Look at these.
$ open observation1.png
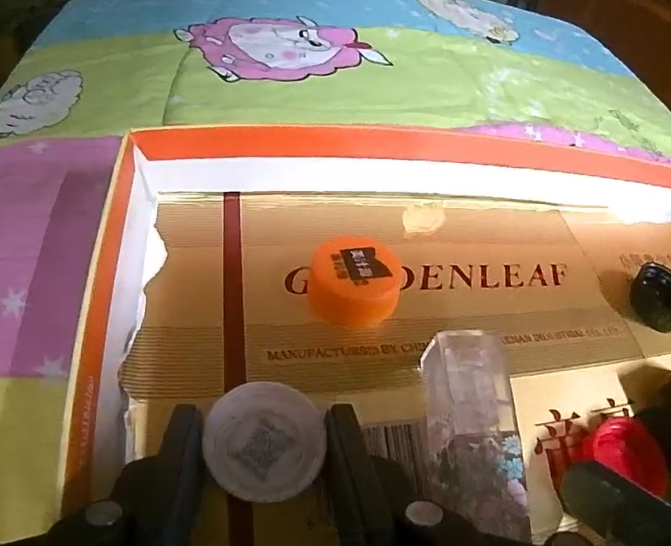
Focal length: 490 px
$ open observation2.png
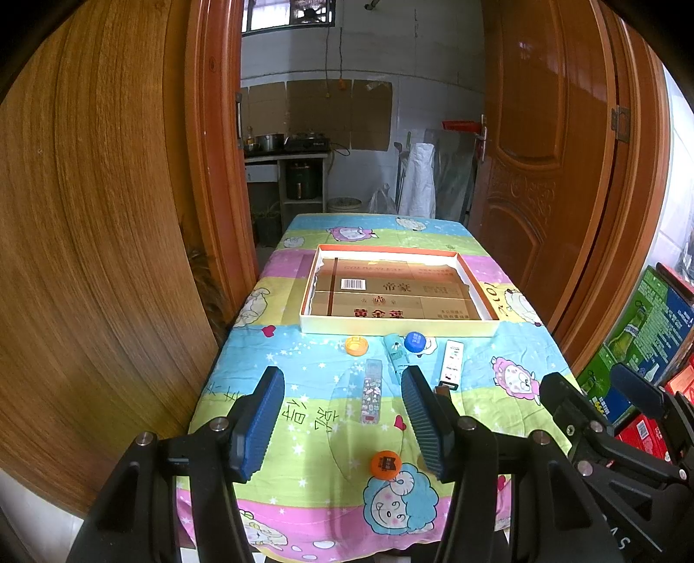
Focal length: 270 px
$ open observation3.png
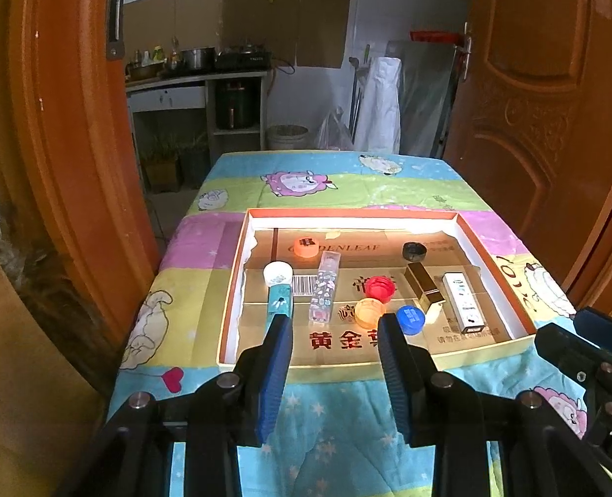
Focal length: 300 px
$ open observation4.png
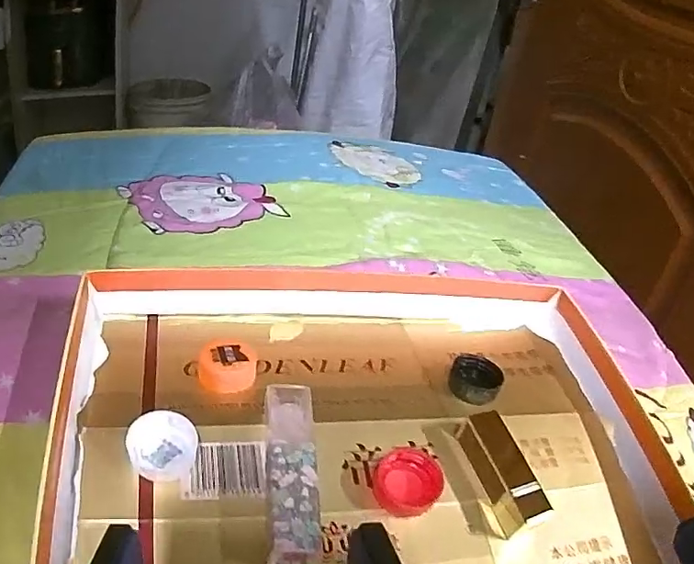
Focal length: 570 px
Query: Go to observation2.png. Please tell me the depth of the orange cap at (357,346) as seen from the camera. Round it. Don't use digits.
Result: Thirty-five centimetres
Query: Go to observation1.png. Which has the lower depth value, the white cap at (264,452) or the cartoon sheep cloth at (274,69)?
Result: The white cap
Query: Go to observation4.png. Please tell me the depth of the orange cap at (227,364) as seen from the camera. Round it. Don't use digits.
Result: Twenty-seven centimetres
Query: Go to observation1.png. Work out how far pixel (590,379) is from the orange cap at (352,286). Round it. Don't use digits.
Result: Nine centimetres
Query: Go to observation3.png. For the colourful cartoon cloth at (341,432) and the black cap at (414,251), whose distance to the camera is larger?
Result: The black cap
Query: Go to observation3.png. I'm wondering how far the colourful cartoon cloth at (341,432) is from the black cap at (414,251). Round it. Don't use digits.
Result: Twenty-three centimetres
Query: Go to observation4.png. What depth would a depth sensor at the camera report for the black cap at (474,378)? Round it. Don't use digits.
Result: Thirty centimetres
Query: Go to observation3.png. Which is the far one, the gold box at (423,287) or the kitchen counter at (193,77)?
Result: The kitchen counter
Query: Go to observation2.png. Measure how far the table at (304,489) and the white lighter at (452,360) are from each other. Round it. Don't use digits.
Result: Twenty-four centimetres
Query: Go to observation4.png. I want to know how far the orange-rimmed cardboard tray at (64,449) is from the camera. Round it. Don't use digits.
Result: Twenty centimetres
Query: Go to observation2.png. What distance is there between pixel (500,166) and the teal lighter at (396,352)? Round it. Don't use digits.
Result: One hundred six centimetres
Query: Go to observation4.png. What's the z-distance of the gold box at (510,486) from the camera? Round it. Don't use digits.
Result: Twenty-three centimetres
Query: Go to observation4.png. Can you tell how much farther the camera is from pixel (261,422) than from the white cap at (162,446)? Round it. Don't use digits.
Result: Four centimetres
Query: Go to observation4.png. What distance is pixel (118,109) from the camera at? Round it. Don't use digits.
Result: One hundred fifty-eight centimetres
